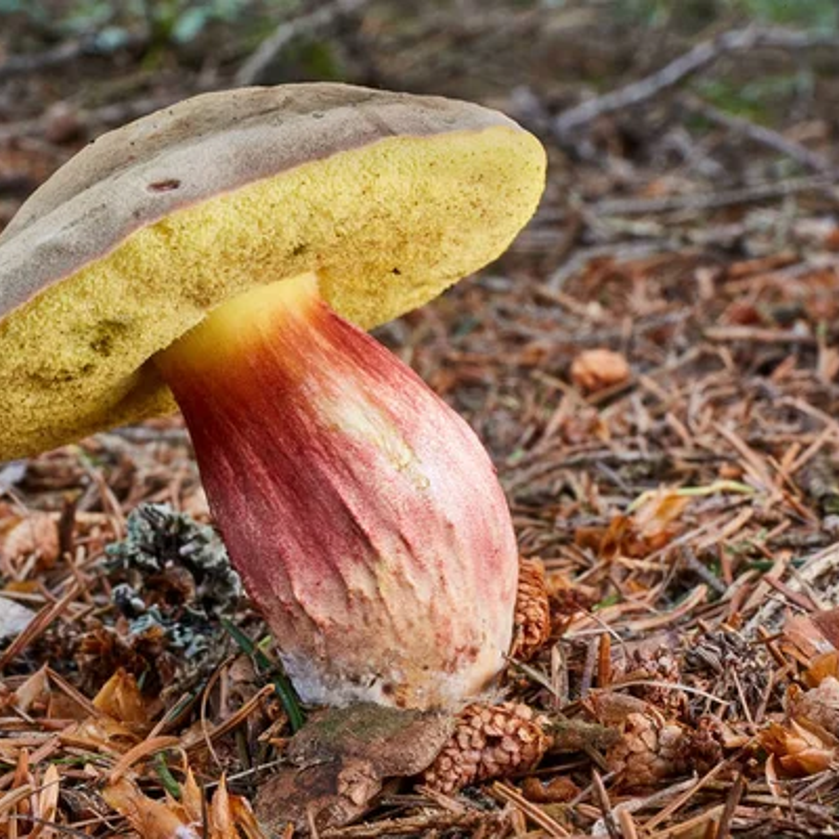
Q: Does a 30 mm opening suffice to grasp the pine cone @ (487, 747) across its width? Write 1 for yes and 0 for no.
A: 1
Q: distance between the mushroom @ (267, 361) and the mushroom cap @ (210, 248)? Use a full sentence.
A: Measured point to point, the mushroom @ (267, 361) and the mushroom cap @ (210, 248) are 37 mm apart.
